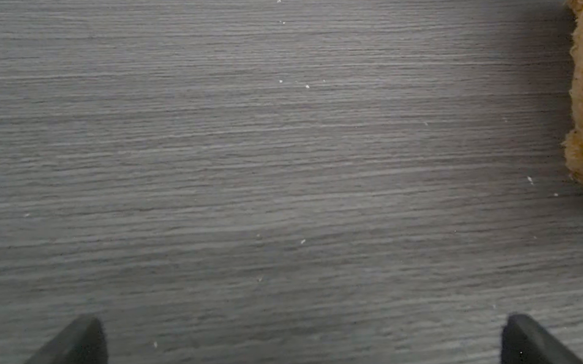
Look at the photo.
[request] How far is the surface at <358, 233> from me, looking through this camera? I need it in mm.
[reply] approx. 184 mm
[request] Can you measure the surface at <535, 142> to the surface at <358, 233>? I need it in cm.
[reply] approx. 11.0 cm
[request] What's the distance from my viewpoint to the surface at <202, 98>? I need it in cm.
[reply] approx. 21.6 cm
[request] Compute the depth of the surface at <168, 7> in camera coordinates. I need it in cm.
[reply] approx. 25.2 cm
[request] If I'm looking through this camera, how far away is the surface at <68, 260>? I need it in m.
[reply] approx. 0.172 m
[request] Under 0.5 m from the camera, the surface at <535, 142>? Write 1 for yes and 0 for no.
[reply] 1
